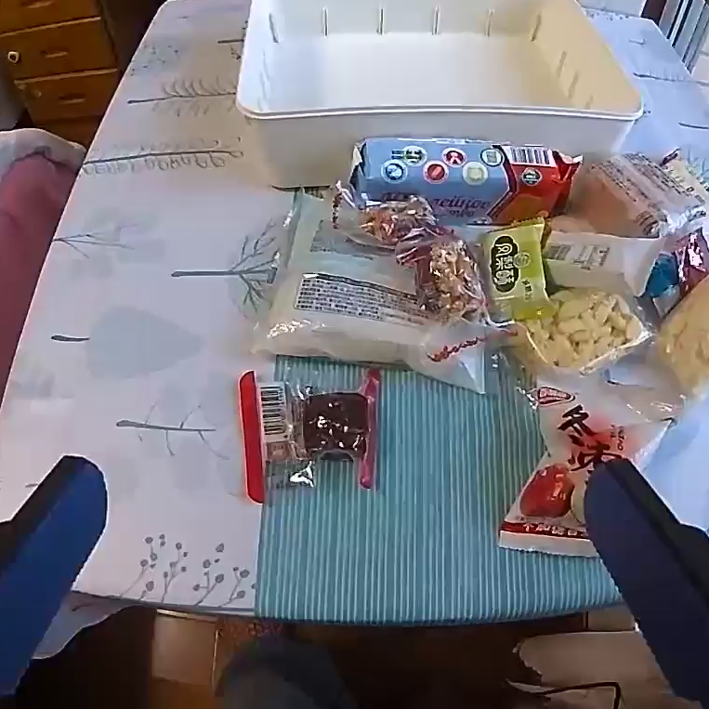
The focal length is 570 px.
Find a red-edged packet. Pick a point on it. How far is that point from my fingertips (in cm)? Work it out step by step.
Where the fingertips would meet: pixel (337, 451), depth: about 13.1 cm
Red-edged packet: pixel (294, 427), depth: about 36.9 cm
Ahead = object depth - fingertip depth = 36.9 - 13.1 = 23.8 cm
Right of the fingertips: about -2.9 cm
Down from the fingertips: about 4.7 cm
Straight-line distance = sqrt(ahead^2 + right^2 + down^2) = sqrt(23.8^2 + (-2.9)^2 + 4.7^2) = 24.4 cm
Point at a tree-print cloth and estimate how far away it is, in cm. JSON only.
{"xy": [134, 352], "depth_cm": 40.8}
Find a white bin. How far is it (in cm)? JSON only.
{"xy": [350, 50], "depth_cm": 58.3}
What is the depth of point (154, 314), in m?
0.424
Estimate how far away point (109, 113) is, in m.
0.551
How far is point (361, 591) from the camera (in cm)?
32.2
